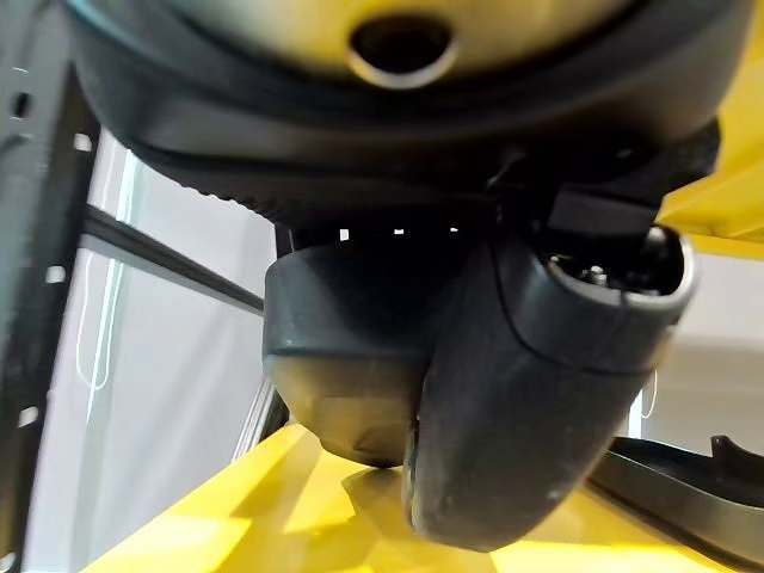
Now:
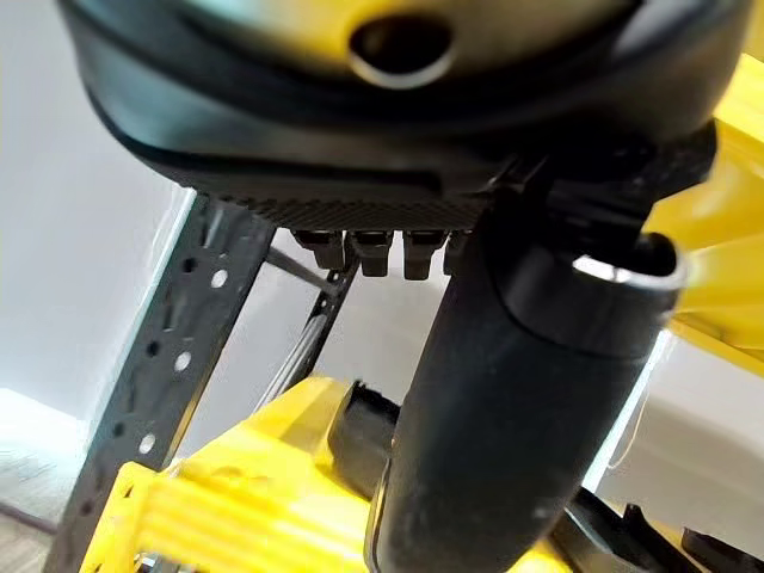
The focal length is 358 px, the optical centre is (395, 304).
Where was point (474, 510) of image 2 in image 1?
on the gripper
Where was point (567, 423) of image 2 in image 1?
on the gripper
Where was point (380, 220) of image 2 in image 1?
on the gripper
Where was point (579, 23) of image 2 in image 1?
on the gripper
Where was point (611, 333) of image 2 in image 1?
on the gripper
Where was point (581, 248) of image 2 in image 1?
on the gripper
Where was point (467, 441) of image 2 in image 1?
on the gripper
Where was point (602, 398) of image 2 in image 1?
on the gripper
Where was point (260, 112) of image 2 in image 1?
on the gripper
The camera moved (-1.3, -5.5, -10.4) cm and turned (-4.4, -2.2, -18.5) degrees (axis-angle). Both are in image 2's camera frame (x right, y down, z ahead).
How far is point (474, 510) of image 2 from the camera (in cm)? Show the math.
In image 1: it moves with the camera, so can't triangulate
Depth ≈ 7.9 cm
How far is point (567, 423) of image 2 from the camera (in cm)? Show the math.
In image 1: it moves with the camera, so can't triangulate
Depth ≈ 6.6 cm
